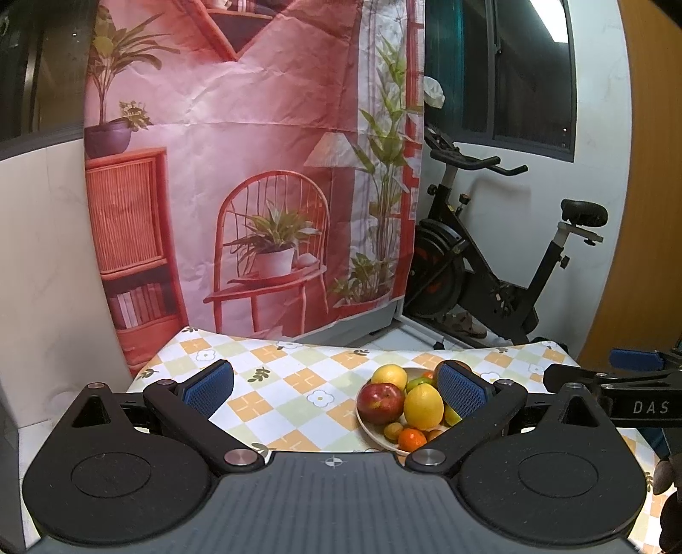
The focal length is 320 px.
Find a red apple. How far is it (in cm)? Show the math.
Pixel: (380, 401)
Opposite edges: (356, 403), (403, 403)
Apparent span = 403 - 356 = 47 px
Real span ~ 6.5 cm
Distance from the camera = focal length * real span / apparent span = 320 * 6.5 / 47 = 44.3 cm
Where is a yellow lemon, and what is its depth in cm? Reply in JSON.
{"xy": [422, 408], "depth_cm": 38.5}
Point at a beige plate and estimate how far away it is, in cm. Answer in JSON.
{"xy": [375, 431], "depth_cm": 41.7}
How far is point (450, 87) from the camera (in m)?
1.57
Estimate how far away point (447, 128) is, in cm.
164.0
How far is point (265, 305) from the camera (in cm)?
101.9
